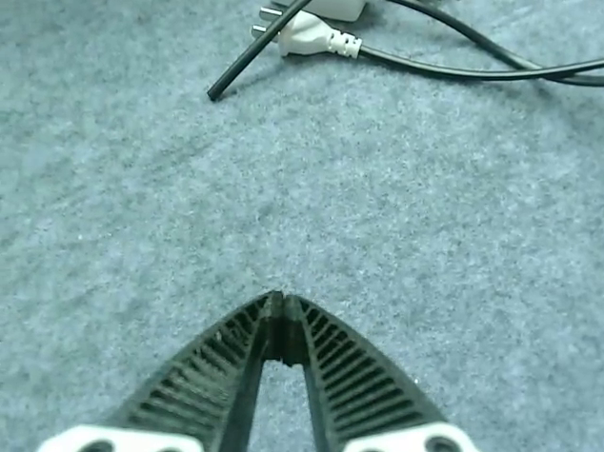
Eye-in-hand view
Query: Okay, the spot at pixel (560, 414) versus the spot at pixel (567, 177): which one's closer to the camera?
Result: The spot at pixel (560, 414).
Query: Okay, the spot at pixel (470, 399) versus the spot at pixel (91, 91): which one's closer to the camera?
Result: The spot at pixel (470, 399).
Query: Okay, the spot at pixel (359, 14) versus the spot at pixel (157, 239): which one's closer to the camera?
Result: The spot at pixel (157, 239).
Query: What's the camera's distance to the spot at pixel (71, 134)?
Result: 200 millimeters.
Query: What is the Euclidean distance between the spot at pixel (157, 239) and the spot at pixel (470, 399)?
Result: 134 millimeters.
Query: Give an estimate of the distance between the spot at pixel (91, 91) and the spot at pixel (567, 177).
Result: 220 millimeters.
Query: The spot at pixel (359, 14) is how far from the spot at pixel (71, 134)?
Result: 150 millimeters.
